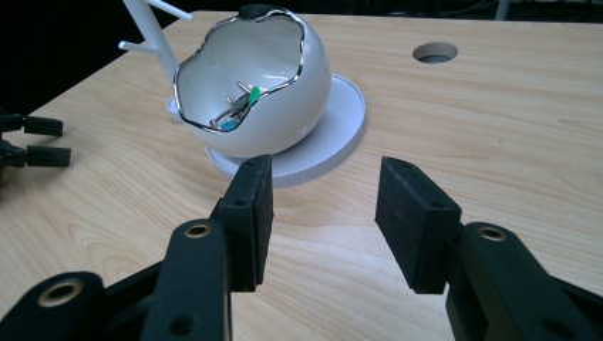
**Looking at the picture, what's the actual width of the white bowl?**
0.12 m

